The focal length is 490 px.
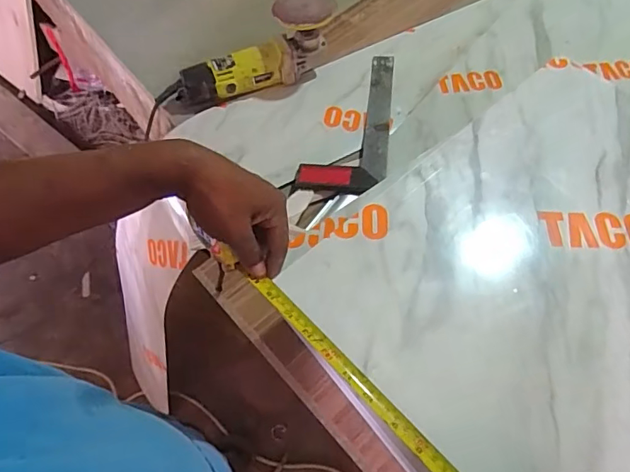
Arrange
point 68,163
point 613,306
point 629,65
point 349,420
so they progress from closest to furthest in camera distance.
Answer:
point 68,163, point 613,306, point 349,420, point 629,65

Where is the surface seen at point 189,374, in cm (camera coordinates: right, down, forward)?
(-35.3, 38.9, 138.2)

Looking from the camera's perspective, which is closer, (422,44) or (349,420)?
(349,420)

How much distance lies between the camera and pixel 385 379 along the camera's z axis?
0.411 meters

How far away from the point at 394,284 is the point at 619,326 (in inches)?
8.14

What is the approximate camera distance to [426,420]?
395 mm

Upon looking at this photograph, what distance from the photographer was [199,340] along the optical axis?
4.643 ft

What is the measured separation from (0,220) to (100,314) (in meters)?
1.292

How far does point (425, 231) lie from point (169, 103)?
51.3cm

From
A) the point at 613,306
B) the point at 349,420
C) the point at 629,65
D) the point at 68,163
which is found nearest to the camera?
the point at 68,163

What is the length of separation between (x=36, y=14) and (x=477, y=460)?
7.036ft

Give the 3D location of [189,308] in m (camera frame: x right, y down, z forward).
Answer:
(-0.365, 0.210, 1.430)

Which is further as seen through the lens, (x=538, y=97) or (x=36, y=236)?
(x=538, y=97)

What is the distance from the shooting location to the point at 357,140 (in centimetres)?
75.4

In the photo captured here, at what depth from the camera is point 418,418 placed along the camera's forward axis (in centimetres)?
39.6

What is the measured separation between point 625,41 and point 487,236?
0.678 meters

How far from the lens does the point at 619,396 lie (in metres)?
0.404

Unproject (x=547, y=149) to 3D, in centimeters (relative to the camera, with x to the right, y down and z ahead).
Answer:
(26.7, -9.9, 55.5)

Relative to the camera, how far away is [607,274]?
0.466 meters

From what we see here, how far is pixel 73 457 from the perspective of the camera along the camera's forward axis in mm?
258

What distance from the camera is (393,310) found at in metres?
0.443

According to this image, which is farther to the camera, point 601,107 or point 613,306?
point 601,107

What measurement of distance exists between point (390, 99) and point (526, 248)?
0.399 m
